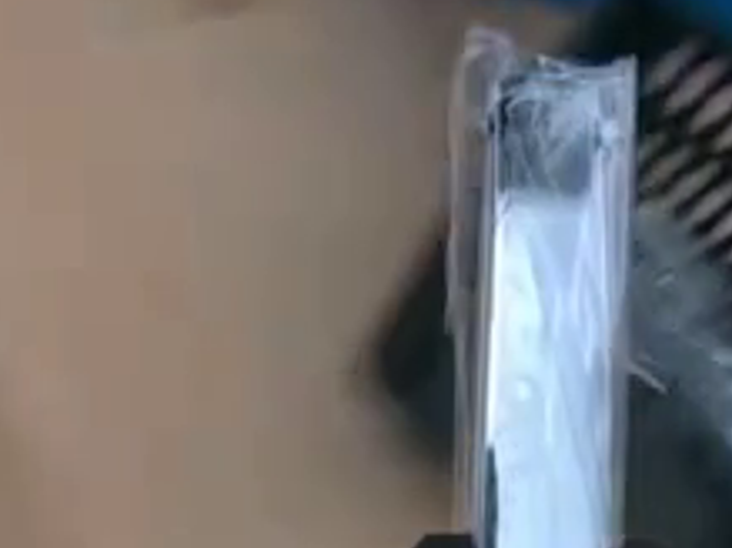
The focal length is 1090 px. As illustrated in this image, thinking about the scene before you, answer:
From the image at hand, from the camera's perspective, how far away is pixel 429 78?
264 millimetres

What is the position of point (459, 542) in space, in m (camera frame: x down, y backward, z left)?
(0.025, -0.100, -0.009)

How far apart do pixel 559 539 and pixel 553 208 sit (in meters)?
0.030

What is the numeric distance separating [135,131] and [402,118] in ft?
0.198

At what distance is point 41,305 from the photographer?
22.1 centimetres

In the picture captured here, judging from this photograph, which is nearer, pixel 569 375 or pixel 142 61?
pixel 569 375

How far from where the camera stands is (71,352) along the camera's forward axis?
0.219 m

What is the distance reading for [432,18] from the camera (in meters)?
0.271

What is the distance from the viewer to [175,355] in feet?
0.733

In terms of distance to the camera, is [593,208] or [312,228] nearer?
[593,208]

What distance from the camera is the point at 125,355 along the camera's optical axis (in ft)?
0.725

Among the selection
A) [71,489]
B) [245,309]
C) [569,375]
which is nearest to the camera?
[569,375]

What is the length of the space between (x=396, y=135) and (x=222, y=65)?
42 mm

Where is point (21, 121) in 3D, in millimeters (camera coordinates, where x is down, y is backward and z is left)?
(-31, -236, 71)

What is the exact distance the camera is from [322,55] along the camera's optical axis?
26.0 centimetres

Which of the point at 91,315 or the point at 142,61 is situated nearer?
the point at 91,315

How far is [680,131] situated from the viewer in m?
0.240

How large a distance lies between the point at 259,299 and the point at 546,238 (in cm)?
13.8

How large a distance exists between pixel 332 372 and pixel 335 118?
61mm

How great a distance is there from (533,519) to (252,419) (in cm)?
13.5

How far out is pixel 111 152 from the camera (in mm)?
238

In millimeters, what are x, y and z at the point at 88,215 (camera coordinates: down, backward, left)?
(-11, -231, 56)

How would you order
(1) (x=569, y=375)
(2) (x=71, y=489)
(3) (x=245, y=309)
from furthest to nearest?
(3) (x=245, y=309), (2) (x=71, y=489), (1) (x=569, y=375)
